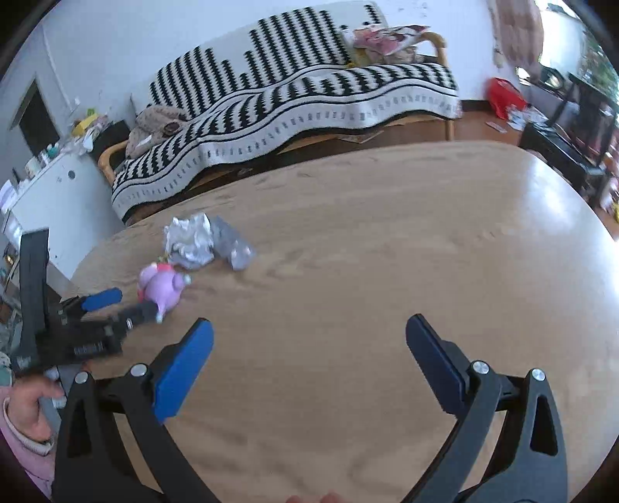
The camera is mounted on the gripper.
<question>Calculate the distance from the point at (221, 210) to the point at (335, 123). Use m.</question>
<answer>0.621 meters</answer>
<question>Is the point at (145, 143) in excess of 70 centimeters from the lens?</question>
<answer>yes</answer>
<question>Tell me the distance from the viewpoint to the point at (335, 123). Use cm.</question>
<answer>76.1 centimeters</answer>
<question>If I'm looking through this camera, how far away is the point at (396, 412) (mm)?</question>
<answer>126 millimeters</answer>
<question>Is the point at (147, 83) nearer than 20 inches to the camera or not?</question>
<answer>no</answer>
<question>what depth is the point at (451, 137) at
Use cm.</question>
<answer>89.1 centimeters</answer>
